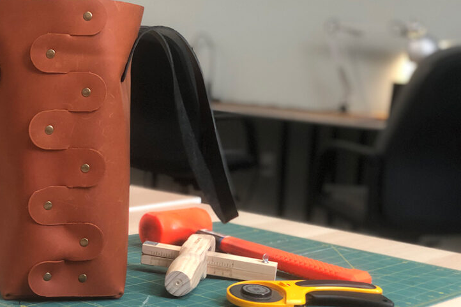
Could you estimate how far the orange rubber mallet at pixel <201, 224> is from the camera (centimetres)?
141.7 centimetres
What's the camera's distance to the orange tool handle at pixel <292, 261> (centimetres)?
126.3 centimetres
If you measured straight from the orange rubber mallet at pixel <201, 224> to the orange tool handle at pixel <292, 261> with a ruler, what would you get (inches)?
7.2 inches
